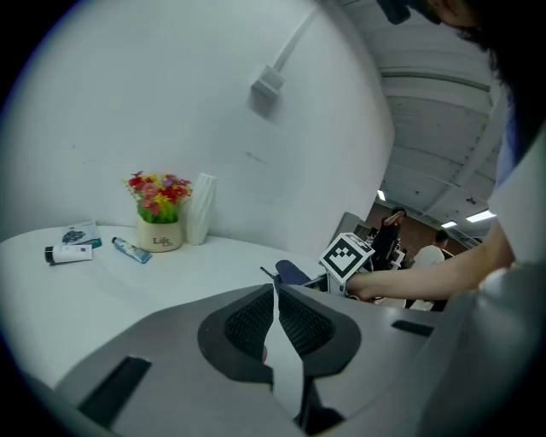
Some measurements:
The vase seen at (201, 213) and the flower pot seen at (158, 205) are 4.9in apart.
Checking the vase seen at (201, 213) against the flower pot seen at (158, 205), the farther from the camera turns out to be the vase.
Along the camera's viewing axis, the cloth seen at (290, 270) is 12.5in out.
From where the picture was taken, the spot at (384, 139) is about 41.4in away.
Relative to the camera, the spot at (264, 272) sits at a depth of 14.8in.
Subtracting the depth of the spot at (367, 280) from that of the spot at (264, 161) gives 10.9in.
